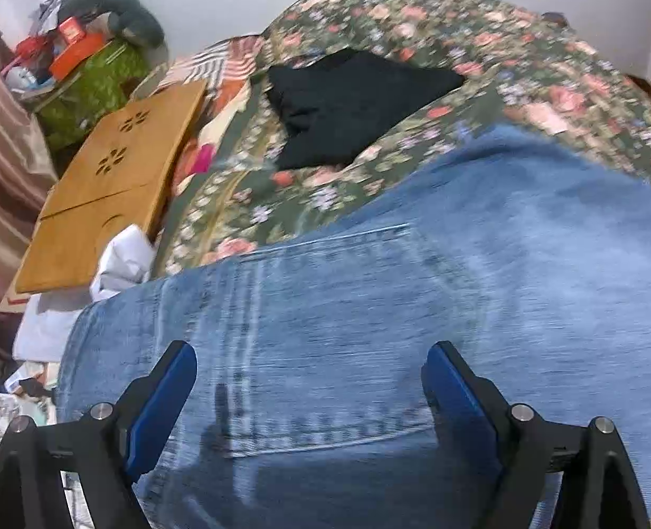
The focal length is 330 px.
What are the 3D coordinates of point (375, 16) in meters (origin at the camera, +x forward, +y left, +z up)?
(0.493, -0.105, 0.482)

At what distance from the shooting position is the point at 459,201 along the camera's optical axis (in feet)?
0.563

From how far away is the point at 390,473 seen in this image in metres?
0.106

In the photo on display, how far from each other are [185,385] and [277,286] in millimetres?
87

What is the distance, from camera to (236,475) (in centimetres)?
12.2

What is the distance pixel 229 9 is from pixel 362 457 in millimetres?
1653

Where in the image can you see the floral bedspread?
(440, 38)

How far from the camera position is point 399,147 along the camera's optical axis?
0.881 ft

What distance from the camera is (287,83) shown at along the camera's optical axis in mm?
416

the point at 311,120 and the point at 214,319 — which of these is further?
the point at 311,120

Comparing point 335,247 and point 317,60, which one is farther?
point 317,60

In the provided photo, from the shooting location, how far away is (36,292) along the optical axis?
385 mm

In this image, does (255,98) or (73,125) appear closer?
(255,98)

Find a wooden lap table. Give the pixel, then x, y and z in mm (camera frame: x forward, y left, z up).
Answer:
[113, 187], at (454, 359, 130)

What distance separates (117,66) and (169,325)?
1.457 meters

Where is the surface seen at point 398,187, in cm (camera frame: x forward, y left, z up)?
(19.8, -4.6, 4.9)

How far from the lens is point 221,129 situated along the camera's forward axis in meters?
0.398

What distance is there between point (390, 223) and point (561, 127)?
250mm

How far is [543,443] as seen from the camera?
0.184 ft

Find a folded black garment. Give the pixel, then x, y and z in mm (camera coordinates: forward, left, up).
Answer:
(351, 103), at (388, -36, 211)
